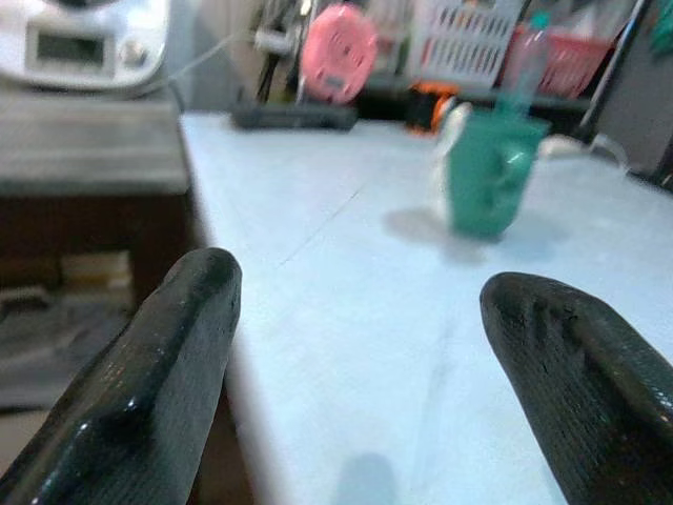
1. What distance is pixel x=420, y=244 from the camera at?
34.2 cm
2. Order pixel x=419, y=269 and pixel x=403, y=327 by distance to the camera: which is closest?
pixel x=403, y=327
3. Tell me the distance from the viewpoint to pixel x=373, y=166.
53.8 cm
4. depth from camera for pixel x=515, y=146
30.5 cm
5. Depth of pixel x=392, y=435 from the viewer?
17.5 cm
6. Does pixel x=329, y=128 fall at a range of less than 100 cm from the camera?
yes
